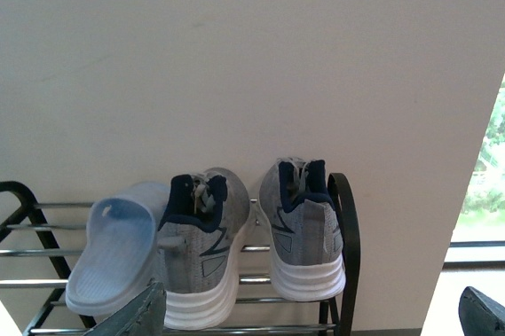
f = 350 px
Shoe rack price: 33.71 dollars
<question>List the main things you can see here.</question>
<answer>Shoes, a pale clog, a metal rack, a wall, a window, gripper fingers</answer>
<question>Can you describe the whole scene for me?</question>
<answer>A rack with metal bars and a dark frame stands against a plain, pale wall, holding a pair of grey shoes and a light-coloured clog. A window on the right shows greenery outside. Dark gripper tips poke in at the bottom of the picture.</answer>
<question>How much farther forward along the tool axis is the sneakers at 205,239 than the fingertips (centimeters)?</question>
<answer>About 20.2 centimetres, forward only.</answer>
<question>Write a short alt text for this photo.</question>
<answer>Footwear rests on a metal rack against a plain wall, beside a bright window.</answer>
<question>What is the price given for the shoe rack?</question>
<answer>33.71 dollars</answer>
<question>Lateral offset, tool tip to the sneakers at 205,239 (centimeters)?</question>
<answer>Roughly 8.3 centimetres left for the sneakers at 205,239.</answer>
